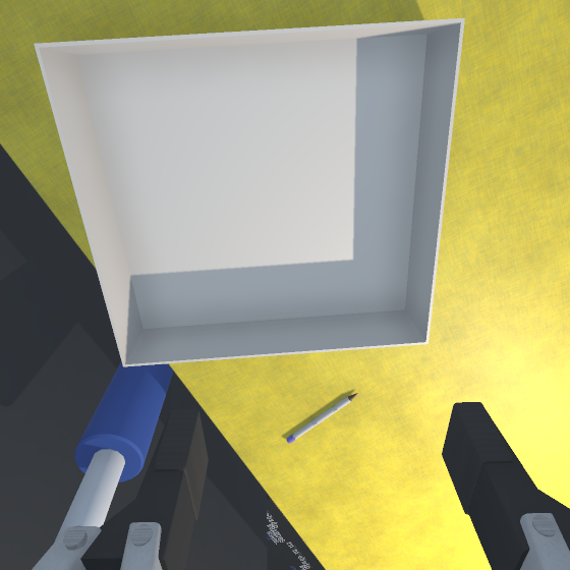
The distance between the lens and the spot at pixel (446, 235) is 45.3 centimeters.
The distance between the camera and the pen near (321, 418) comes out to 54.9 centimeters.
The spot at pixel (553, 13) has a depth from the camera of 36.7 centimeters.
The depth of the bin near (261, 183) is 41.6 centimeters.
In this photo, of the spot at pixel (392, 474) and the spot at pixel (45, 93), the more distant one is the spot at pixel (392, 474).
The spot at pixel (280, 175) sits 41.4 centimeters from the camera.
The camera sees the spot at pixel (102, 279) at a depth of 37.8 centimeters.
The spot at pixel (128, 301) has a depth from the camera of 44.1 centimeters.
